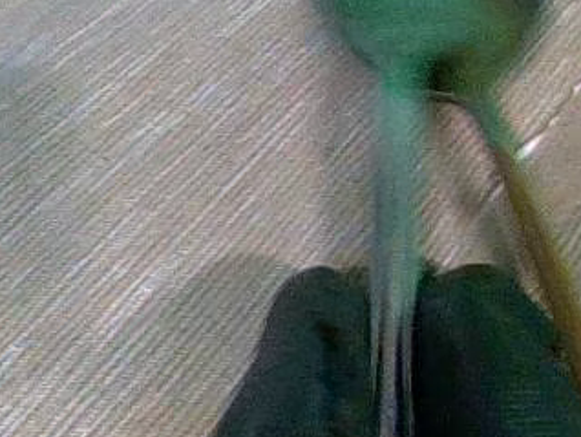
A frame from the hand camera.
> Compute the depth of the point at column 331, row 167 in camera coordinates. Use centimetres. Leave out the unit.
12
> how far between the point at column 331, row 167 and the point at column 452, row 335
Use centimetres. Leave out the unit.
5
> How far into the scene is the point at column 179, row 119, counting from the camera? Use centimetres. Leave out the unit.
12
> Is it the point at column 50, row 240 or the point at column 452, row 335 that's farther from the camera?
point at column 50, row 240
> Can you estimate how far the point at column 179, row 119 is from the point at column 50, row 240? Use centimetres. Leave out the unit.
3
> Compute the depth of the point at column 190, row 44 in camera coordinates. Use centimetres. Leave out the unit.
13
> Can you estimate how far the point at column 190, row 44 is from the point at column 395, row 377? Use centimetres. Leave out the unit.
7
